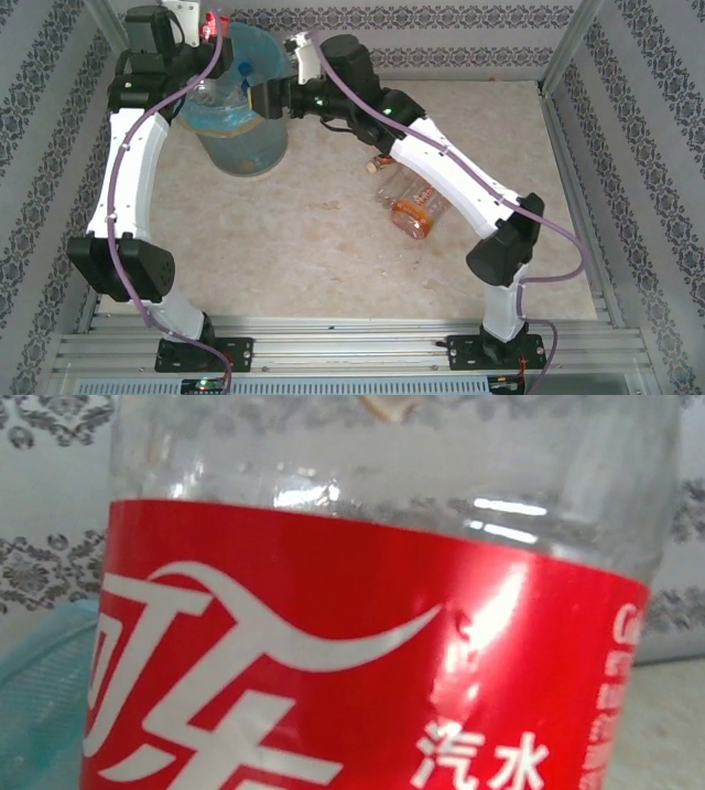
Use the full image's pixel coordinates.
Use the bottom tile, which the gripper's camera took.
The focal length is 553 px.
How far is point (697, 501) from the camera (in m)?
0.473
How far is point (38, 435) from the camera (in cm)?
32.6
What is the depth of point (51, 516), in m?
0.369
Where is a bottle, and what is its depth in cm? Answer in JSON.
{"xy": [369, 723], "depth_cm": 4.8}
